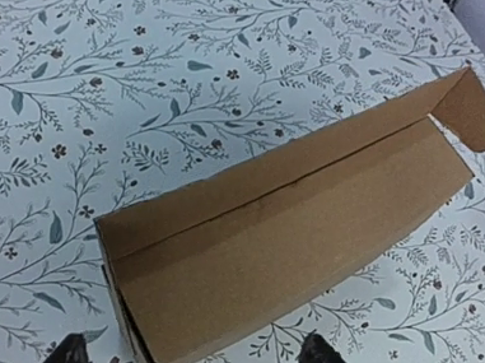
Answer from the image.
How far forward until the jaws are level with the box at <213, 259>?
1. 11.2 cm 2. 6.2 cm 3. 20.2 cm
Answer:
1
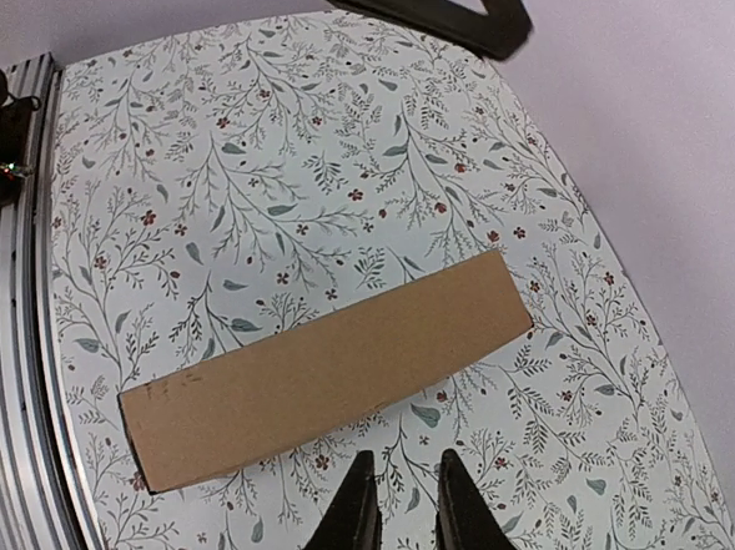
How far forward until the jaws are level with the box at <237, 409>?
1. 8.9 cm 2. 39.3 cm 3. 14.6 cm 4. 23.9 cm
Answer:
1
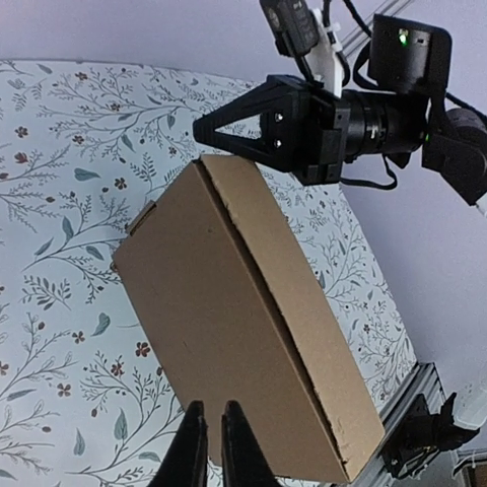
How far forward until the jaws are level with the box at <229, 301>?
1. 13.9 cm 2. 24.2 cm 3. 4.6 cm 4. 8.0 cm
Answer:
1
